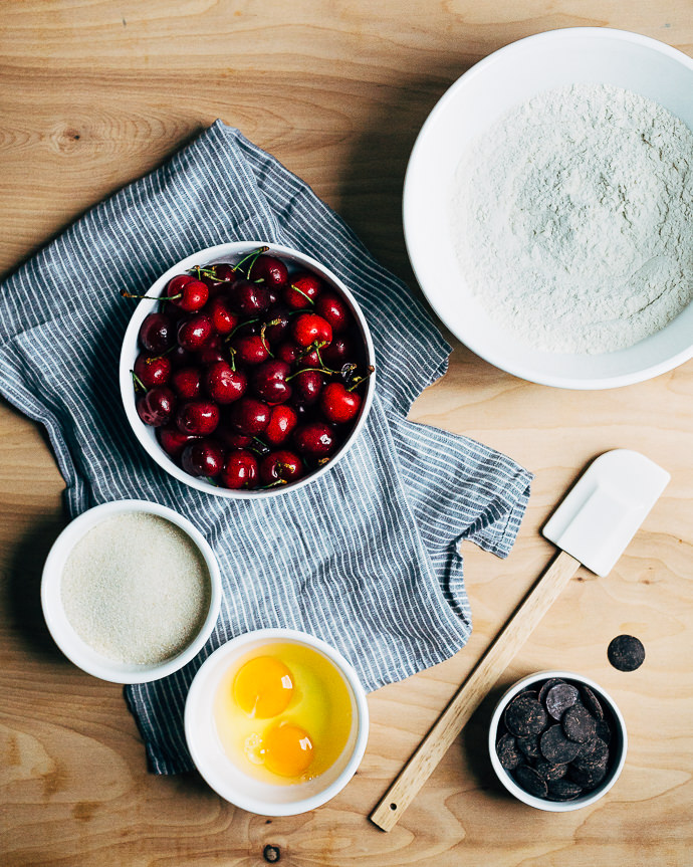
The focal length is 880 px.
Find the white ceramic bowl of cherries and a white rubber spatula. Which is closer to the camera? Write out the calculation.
White ceramic bowl of cherries: at (246, 370), depth: about 48.7 cm
White rubber spatula: at (579, 543), depth: about 54.7 cm
Depths: 48.7 < 54.7
Answer: white ceramic bowl of cherries
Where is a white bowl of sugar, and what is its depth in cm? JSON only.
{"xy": [130, 592], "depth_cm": 50.7}
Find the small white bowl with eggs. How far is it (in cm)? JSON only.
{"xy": [277, 721], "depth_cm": 53.9}
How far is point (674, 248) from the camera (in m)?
0.510
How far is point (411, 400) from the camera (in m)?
0.541
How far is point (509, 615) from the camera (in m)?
0.556
